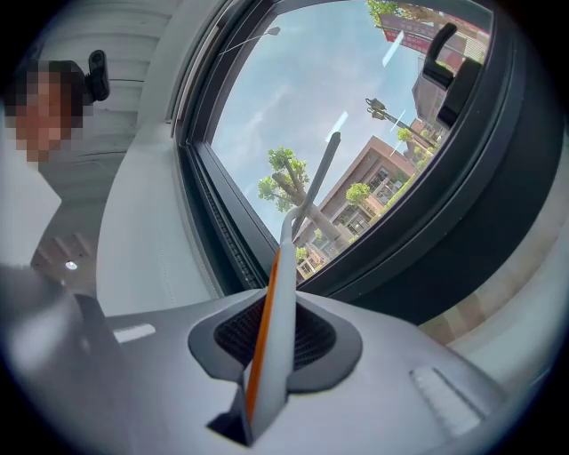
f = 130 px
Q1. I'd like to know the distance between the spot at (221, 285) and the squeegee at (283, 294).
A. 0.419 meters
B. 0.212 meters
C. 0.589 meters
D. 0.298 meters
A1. B

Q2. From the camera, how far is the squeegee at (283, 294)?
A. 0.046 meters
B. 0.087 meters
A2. B

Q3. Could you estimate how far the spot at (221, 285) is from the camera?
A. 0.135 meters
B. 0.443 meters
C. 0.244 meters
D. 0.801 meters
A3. C

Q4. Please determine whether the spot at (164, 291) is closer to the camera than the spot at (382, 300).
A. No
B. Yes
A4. A

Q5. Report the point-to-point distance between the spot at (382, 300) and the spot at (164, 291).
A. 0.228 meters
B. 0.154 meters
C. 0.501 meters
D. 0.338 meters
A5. D

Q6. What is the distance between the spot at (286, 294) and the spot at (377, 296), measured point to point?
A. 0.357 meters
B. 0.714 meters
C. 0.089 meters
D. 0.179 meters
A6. C

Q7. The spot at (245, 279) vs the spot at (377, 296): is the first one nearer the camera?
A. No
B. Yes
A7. A

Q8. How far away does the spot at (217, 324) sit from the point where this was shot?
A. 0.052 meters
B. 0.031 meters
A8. A

